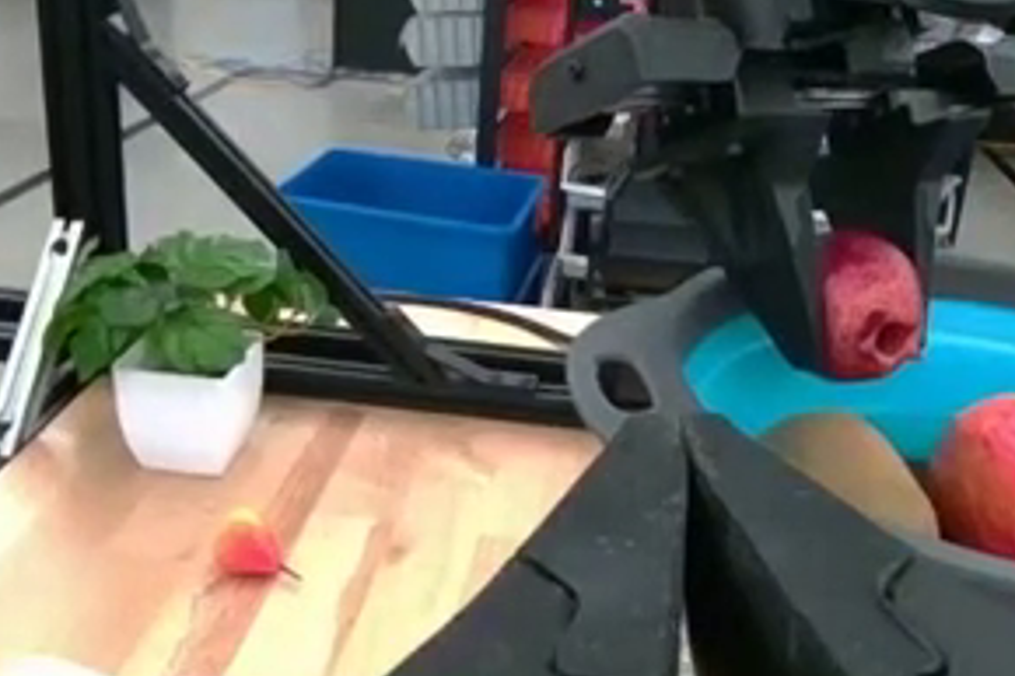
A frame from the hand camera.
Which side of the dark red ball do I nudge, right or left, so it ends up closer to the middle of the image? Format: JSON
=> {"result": "right"}
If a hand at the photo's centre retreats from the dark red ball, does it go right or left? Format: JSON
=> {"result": "left"}
